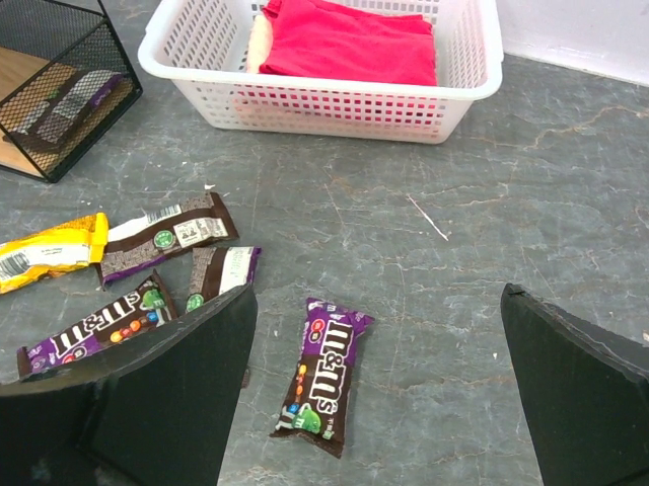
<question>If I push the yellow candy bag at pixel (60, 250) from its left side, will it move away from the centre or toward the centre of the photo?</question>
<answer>Toward the centre</answer>
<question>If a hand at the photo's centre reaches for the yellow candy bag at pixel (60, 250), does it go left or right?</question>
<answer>Left</answer>
